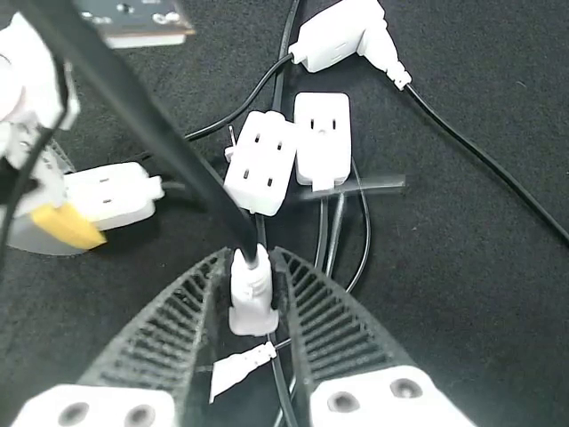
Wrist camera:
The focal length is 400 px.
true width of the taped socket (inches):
1
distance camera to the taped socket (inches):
8
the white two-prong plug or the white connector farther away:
white connector
